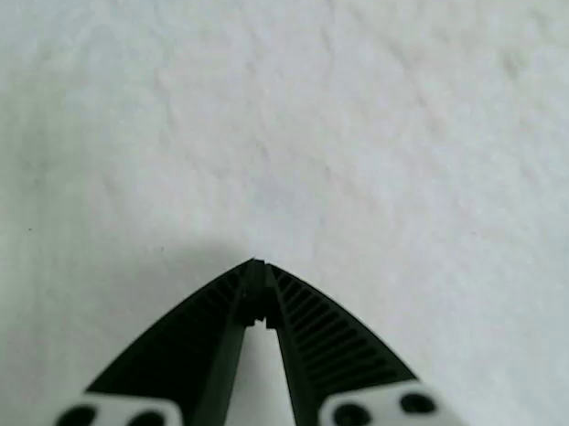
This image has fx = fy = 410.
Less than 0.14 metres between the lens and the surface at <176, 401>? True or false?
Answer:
true
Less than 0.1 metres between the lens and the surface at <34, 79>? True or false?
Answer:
false
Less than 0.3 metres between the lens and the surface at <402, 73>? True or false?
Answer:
true
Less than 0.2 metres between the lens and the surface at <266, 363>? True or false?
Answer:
true
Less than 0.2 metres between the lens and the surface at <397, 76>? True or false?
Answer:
true
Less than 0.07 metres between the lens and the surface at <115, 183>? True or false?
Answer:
false
